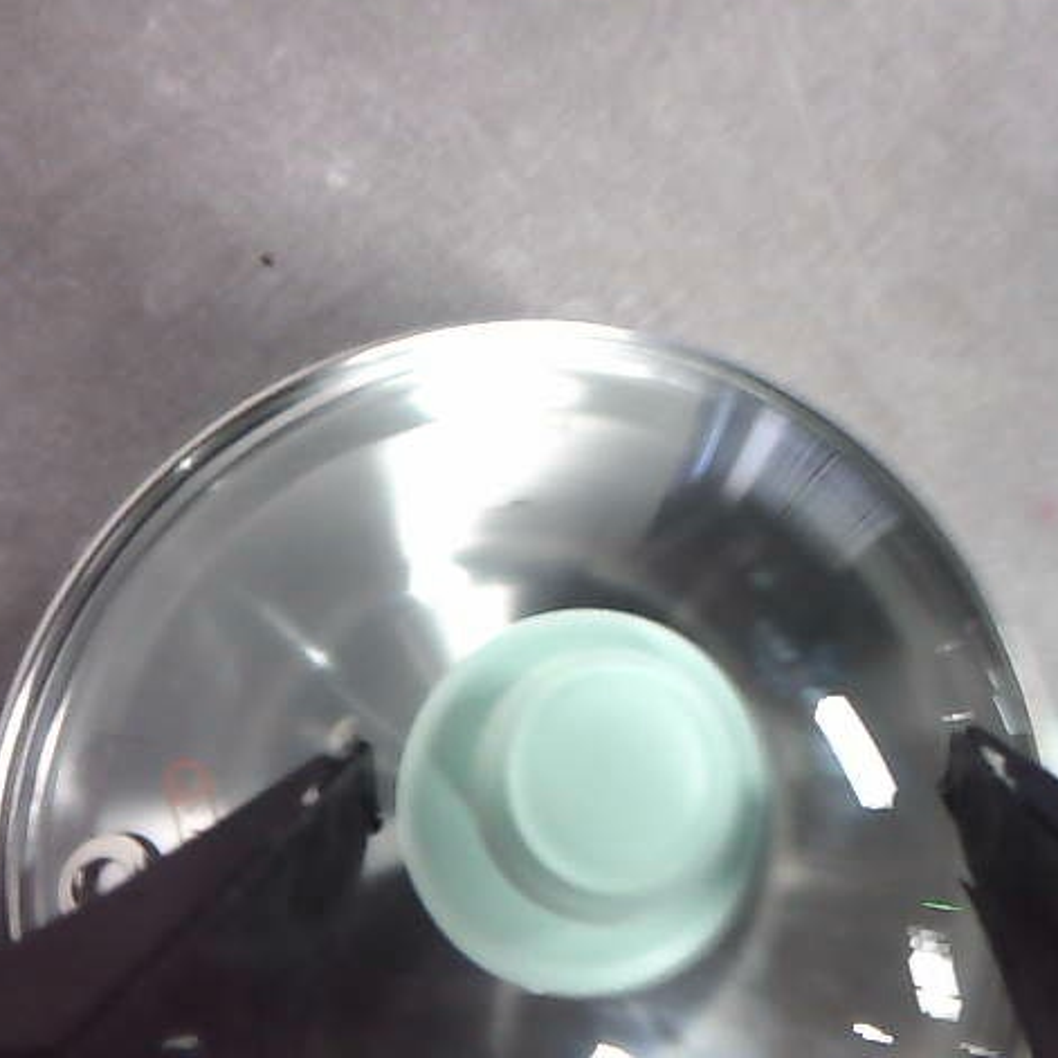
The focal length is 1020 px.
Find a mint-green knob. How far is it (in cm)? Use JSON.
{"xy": [585, 771], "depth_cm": 11.5}
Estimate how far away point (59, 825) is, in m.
0.140
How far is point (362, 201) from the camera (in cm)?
33.9
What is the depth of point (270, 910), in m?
0.096
